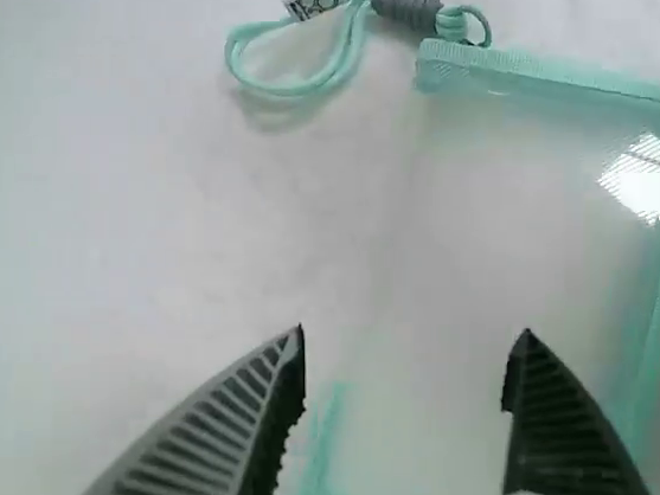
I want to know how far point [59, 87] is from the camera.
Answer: 13.3in.
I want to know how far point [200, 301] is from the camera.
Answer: 11.0in.
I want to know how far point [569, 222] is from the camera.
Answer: 8.7in.
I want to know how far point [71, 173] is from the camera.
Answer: 12.8in.
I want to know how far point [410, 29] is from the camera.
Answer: 10.2in.
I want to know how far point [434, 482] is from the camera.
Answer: 8.8in.
